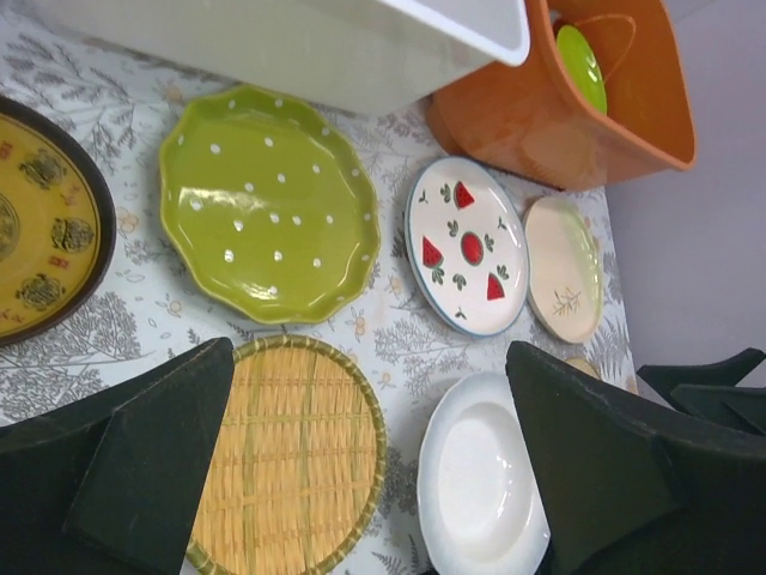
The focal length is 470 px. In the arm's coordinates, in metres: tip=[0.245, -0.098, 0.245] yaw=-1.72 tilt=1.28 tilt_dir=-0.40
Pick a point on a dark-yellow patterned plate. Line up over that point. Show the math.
Dark-yellow patterned plate: pixel (56, 209)
Spot straight below the gripper: (164, 393)
Gap right in the picture ≈ -0.080 m
Gap up in the picture ≈ 0.106 m
Picture right, in the arm's axes = (cos(yaw), sin(yaw)) = (cos(-1.72), sin(-1.72)) = (-0.149, -0.989)
Picture up, in the arm's axes = (-sin(yaw), cos(yaw)) = (0.989, -0.149)
Move = gap right * picture right + gap up * picture up = -0.080 * (-0.149, -0.989) + 0.106 * (0.989, -0.149) = (0.117, 0.063) m
Goal = tip + move = (0.245, -0.098) + (0.117, 0.063) = (0.362, -0.035) m
Distance to move = sqrt(0.117^2 + 0.063^2) = 0.133 m
Already lined up (within 0.02 m)? 0.133 >= 0.02, so no
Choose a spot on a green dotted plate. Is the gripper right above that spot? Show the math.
Green dotted plate: pixel (269, 215)
Spot straight below the gripper: (164, 393)
Gap right in the picture ≈ 0.060 m
Gap up in the picture ≈ 0.145 m
Picture right, in the arm's axes = (cos(yaw), sin(yaw)) = (cos(-1.72), sin(-1.72)) = (-0.149, -0.989)
Picture up, in the arm's axes = (-sin(yaw), cos(yaw)) = (0.989, -0.149)
Move = gap right * picture right + gap up * picture up = 0.060 * (-0.149, -0.989) + 0.145 * (0.989, -0.149) = (0.134, -0.081) m
Goal = tip + move = (0.245, -0.098) + (0.134, -0.081) = (0.379, -0.179) m
Distance to move = sqrt(0.134^2 + (-0.081)^2) = 0.157 m
Lined up (within 0.02 m)? 0.157 >= 0.02, so no
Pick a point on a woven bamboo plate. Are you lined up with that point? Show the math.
Woven bamboo plate: pixel (291, 491)
Spot straight below the gripper: (164, 393)
Gap right in the picture ≈ 0.101 m
Gap up in the picture ≈ -0.066 m
Picture right, in the arm's axes = (cos(yaw), sin(yaw)) = (cos(-1.72), sin(-1.72)) = (-0.149, -0.989)
Picture up, in the arm's axes = (-sin(yaw), cos(yaw)) = (0.989, -0.149)
Move = gap right * picture right + gap up * picture up = 0.101 * (-0.149, -0.989) + (-0.066) * (0.989, -0.149) = (-0.080, -0.090) m
Goal = tip + move = (0.245, -0.098) + (-0.080, -0.090) = (0.165, -0.188) m
Distance to move = sqrt((-0.080)^2 + (-0.090)^2) = 0.120 m
Lined up (within 0.02 m)? 0.120 >= 0.02, so no
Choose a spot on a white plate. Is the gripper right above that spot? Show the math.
White plate: pixel (467, 244)
Spot straight below the gripper: (164, 393)
Gap right in the picture ≈ 0.304 m
Gap up in the picture ≈ 0.186 m
Picture right, in the arm's axes = (cos(yaw), sin(yaw)) = (cos(-1.72), sin(-1.72)) = (-0.149, -0.989)
Picture up, in the arm's axes = (-sin(yaw), cos(yaw)) = (0.989, -0.149)
Move = gap right * picture right + gap up * picture up = 0.304 * (-0.149, -0.989) + 0.186 * (0.989, -0.149) = (0.139, -0.328) m
Goal = tip + move = (0.245, -0.098) + (0.139, -0.328) = (0.384, -0.426) m
Distance to move = sqrt(0.139^2 + (-0.328)^2) = 0.356 m
Lined up (within 0.02 m)? 0.356 >= 0.02, so no
